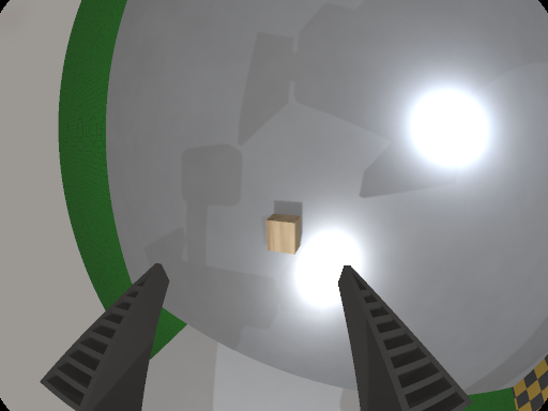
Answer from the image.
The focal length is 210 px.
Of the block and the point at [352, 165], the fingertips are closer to the block.
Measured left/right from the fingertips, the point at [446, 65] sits 126 mm right.
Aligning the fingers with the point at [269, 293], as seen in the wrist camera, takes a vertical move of 89 mm down.
